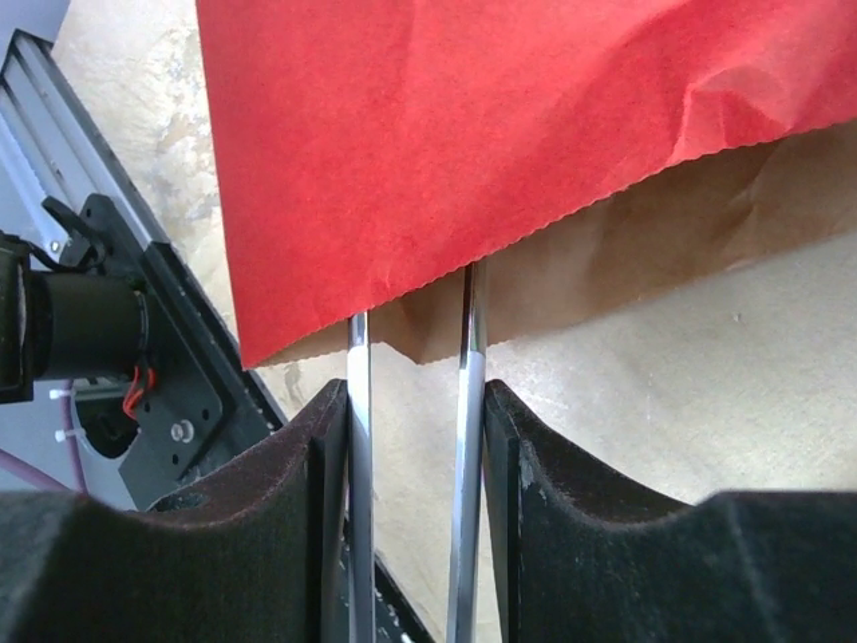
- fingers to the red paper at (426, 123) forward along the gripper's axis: 0.043 m
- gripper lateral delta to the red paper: Right by 0.002 m
